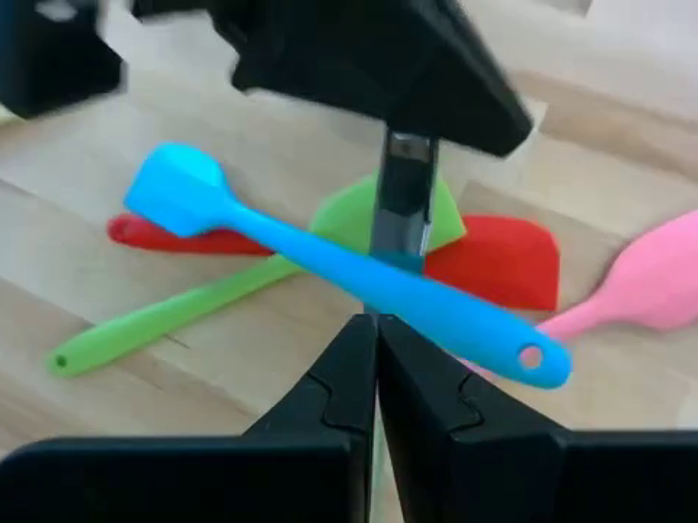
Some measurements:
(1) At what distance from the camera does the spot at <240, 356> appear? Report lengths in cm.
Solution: 22.0 centimeters
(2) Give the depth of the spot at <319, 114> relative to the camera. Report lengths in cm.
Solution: 22.5 centimeters
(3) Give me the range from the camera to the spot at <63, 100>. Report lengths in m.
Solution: 0.104 meters
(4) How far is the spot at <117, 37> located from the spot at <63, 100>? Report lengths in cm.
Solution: 17.1 centimeters
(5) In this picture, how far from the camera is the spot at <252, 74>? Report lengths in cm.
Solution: 12.8 centimeters
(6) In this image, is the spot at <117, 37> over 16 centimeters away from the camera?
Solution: Yes
